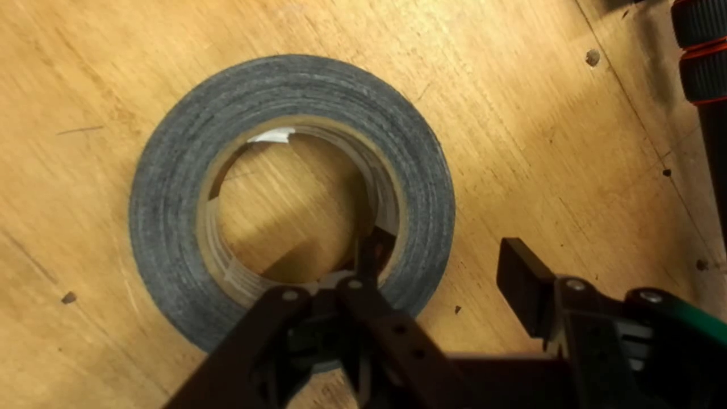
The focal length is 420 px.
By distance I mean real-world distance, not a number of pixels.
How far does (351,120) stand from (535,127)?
0.417 feet

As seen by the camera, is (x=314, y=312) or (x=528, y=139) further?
(x=528, y=139)

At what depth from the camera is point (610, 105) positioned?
25.0 centimetres

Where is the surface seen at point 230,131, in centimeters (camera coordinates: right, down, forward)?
(-5.1, -2.8, 15.7)

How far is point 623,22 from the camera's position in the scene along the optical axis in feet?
0.810

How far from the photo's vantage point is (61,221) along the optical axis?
185 millimetres

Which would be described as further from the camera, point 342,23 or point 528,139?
point 528,139

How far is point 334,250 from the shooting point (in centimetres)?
21.6

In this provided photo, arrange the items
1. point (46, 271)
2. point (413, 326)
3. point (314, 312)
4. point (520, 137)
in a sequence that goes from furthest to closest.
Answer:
point (520, 137)
point (46, 271)
point (314, 312)
point (413, 326)

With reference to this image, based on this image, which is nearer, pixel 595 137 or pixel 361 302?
pixel 361 302

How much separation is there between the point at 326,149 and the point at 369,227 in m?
0.046

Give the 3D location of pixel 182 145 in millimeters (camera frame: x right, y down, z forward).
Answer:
(-67, -23, 154)

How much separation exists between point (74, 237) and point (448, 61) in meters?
0.201

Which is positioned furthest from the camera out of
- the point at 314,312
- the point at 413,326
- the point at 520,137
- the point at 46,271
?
the point at 520,137

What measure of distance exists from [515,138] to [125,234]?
8.16 inches

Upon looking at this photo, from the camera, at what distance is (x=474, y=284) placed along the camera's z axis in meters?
0.238

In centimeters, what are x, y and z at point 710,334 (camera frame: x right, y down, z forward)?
(8.3, 3.1, 10.1)

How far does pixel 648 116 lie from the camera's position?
0.843 feet

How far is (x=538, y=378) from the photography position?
90 mm

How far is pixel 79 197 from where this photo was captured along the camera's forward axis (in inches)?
7.34

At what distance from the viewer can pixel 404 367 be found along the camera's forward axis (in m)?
0.083

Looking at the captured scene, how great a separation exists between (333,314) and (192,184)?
0.079 meters

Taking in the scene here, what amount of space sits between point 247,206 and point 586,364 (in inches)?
6.34
